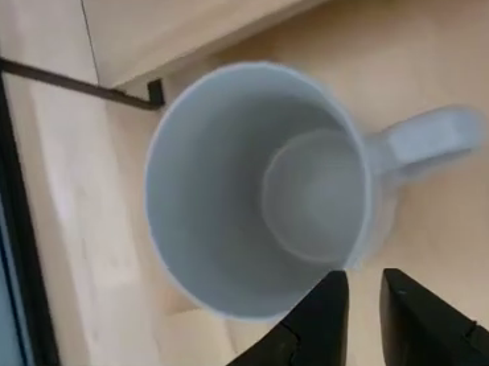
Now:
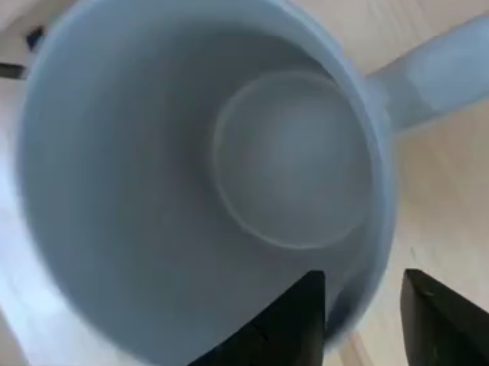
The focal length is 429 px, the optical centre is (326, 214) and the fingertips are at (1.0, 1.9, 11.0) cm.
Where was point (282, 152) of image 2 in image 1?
[311, 188]
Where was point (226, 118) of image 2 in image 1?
[275, 163]
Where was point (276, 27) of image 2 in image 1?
[316, 102]
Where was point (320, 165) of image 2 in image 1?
[338, 201]
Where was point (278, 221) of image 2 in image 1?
[299, 237]
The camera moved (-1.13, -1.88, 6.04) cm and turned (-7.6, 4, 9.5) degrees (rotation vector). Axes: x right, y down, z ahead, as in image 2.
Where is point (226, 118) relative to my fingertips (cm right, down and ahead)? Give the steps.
Match in image 1: (275, 163)
Lens distortion: small
Without the rotation = (275, 163) rotated by (7.6, -4, -9.5) degrees = (230, 115)
Parallax in x = 230 - 226 = 4 px, too small to triangulate
Depth by eye: about 18.1 cm
Right of the camera = (x - centre x) * depth / focal length = (226 - 326) * 18.1 / 429 = -4.2 cm
Down from the camera = (y - centre y) * depth / focal length = (118 - 214) * 18.1 / 429 = -4.1 cm
From the fingertips = (right, down, depth) - fingertips = (-4.2, -4.1, 18.1) - (1.0, 1.9, 11.0) = (-5.2, -6.0, 7.1) cm
Would closing now pinch that exact spot? no
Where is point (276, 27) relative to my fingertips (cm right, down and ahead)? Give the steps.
Match in image 1: (316, 102)
Lens distortion: small, but the point shifts too little to triangulate reliably
Depth by eye: about 11.7 cm
Right of the camera = (x - centre x) * depth / focal length = (276 - 326) * 11.7 / 429 = -1.4 cm
Down from the camera = (y - centre y) * depth / focal length = (27 - 214) * 11.7 / 429 = -5.1 cm
From the fingertips = (right, down, depth) - fingertips = (-1.4, -5.1, 11.7) - (1.0, 1.9, 11.0) = (-2.4, -7.0, 0.7) cm
Would closing now pinch that exact spot? no
